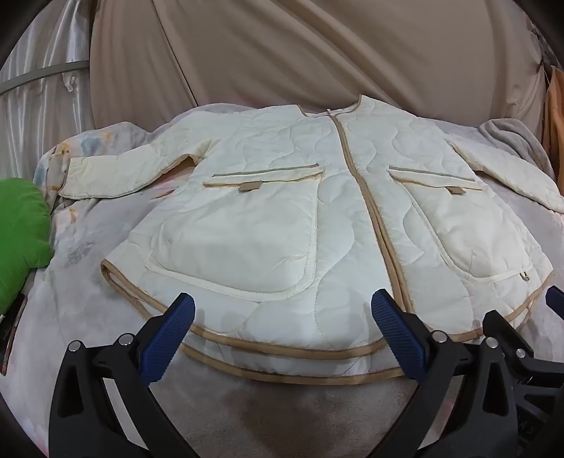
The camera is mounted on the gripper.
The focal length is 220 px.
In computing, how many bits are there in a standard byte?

A standard byte has eight bits.

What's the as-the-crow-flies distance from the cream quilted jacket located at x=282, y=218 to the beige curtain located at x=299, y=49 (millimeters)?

480 millimetres

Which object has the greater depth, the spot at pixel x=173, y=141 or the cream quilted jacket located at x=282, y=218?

the spot at pixel x=173, y=141

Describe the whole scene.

A cream quilted jacket with tan trim is spread out on a surface covered with pale fabric, its sleeves stretched to either side. Behind it hangs a large beige cloth, and something green is at the left edge. Black gripper fingers with dark blue pads reach in from the bottom and right.

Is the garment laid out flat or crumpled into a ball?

Laid out flat

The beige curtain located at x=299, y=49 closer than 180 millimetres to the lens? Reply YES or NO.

NO

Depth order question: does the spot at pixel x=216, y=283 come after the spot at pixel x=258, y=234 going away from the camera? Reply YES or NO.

NO

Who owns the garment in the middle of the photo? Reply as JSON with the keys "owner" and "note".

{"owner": null, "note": "The photo can't show who owns the garment."}

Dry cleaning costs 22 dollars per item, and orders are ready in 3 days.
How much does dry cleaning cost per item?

Dry cleaning costs 22 dollars per item.

